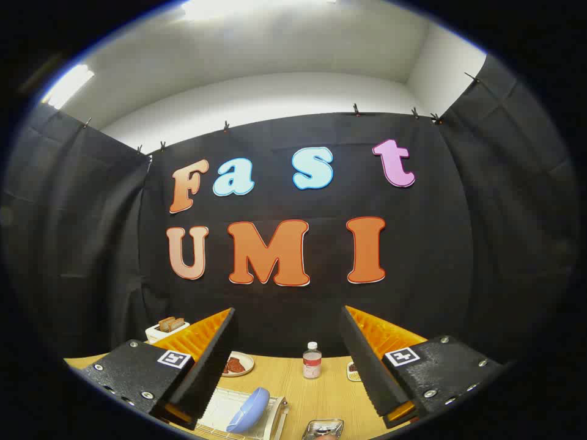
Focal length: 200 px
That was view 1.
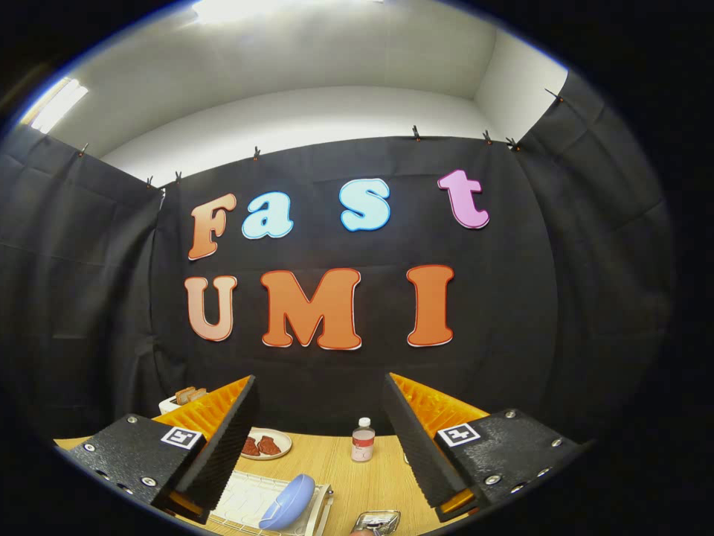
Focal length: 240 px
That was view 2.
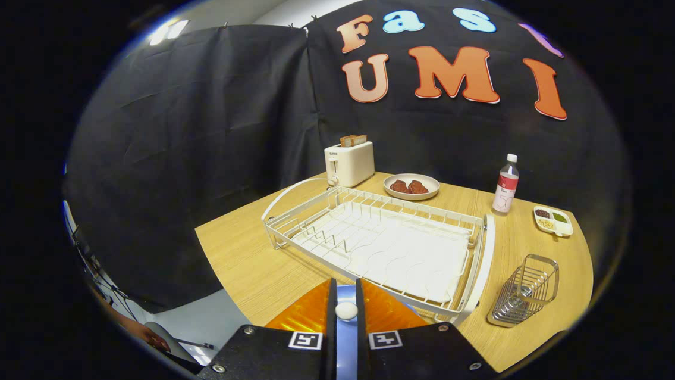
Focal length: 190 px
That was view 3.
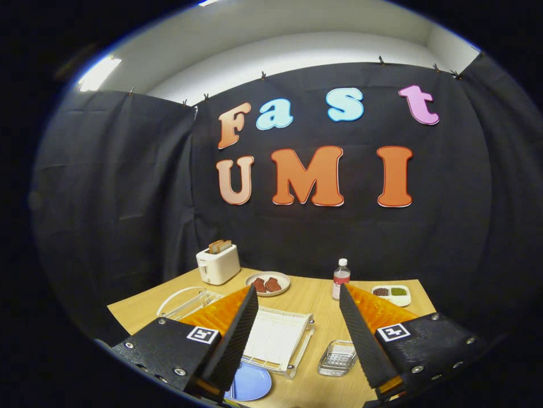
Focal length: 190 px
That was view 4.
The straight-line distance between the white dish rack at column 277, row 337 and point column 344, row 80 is 120.3 cm.
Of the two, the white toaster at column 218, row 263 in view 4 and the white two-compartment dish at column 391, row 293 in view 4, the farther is the white toaster.
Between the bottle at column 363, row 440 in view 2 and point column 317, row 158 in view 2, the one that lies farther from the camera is point column 317, row 158 in view 2.
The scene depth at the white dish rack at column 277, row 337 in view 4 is 38.6 cm.
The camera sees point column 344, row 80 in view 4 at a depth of 66.1 cm.
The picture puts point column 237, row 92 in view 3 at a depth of 76.1 cm.
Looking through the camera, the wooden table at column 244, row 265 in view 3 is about 35.2 cm away.
